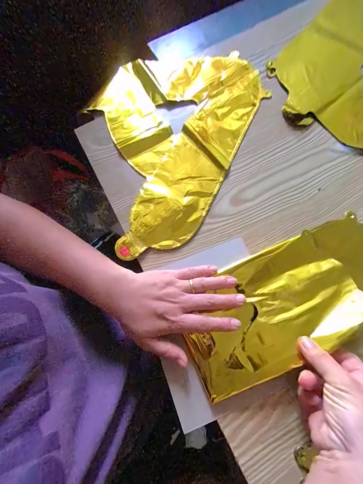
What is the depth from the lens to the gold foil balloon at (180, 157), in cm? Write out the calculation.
Edge pixels: (138, 59), (136, 258)
Actual span parallel to the image plane ≈ 33.6 cm
Span in pixels = sqrt((138 - 136)^2 + (258 - 59)^2) = 199 px
Focal length ≈ 210 px
Distance = focal length * actual span / span in pixels = 210 * 33.6 / 199 = 35.5 cm
